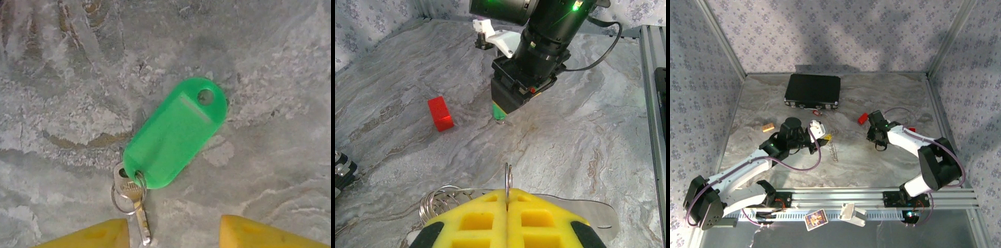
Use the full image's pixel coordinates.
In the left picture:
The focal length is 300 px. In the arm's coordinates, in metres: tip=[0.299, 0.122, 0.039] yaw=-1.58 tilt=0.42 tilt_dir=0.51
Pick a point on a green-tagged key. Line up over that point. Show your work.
Green-tagged key: at (174, 133)
Spot straight below the gripper: (187, 204)
Offset right in the picture ≈ -0.003 m
Offset up in the picture ≈ 0.030 m
Picture right, in the arm's axes = (cos(yaw), sin(yaw)) = (cos(-1.58), sin(-1.58)) = (-0.009, -1.000)
Picture up, in the arm's axes = (-sin(yaw), cos(yaw)) = (1.000, -0.009)
Move = offset right * picture right + offset up * picture up = -0.003 * (-0.009, -1.000) + 0.030 * (1.000, -0.009) = (0.030, 0.003) m
Goal = tip + move = (0.299, 0.122) + (0.030, 0.003) = (0.329, 0.125) m
Length of the move = sqrt(0.030^2 + 0.003^2) = 0.030 m
Lined up before moving (within 0.02 m)? 0.030 >= 0.02, so no
